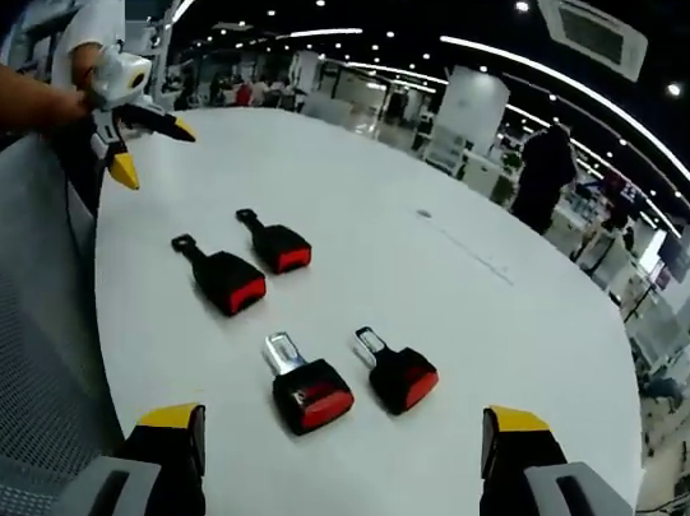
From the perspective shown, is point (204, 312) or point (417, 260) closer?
point (204, 312)

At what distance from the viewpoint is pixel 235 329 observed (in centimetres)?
24.1

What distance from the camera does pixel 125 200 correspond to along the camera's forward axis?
0.40 metres

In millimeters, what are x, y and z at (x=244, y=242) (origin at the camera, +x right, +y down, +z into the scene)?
(-140, -23, 360)

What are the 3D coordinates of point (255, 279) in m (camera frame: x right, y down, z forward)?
(-0.089, 0.021, 0.258)

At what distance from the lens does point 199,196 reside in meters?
0.45

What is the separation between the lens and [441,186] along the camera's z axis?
2.975 feet

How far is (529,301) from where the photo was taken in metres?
0.42

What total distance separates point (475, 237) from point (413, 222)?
166 mm

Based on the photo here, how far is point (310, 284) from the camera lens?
321 millimetres

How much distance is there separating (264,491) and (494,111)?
237.63 inches

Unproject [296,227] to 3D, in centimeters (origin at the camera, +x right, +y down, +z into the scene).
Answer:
(-7.7, -4.9, 42.6)

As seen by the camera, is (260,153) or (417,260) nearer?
(417,260)

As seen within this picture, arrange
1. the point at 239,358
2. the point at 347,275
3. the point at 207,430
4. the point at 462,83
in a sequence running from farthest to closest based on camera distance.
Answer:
the point at 462,83
the point at 347,275
the point at 239,358
the point at 207,430

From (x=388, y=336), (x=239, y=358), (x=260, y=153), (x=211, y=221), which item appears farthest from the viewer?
(x=260, y=153)

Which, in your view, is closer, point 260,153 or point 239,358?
point 239,358

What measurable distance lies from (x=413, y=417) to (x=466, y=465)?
0.07m

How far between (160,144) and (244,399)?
0.97 meters

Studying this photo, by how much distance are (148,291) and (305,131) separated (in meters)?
1.22

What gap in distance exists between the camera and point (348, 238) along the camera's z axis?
433 mm

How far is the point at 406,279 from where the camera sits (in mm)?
375

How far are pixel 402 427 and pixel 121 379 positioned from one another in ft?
0.82

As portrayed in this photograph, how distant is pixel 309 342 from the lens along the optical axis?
0.25m
